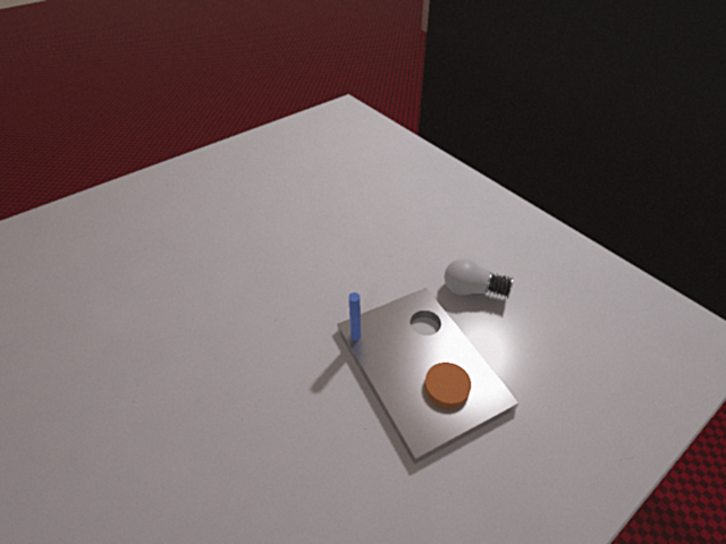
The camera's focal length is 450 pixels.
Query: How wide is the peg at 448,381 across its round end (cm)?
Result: 4.3
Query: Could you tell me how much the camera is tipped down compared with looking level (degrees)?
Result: 47
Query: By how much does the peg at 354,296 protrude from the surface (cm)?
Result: 6.4
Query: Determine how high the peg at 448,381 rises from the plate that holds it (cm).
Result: 0.9
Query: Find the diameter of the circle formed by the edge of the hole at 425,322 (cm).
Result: 3.4
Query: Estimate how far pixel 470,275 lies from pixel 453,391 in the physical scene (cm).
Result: 13.5
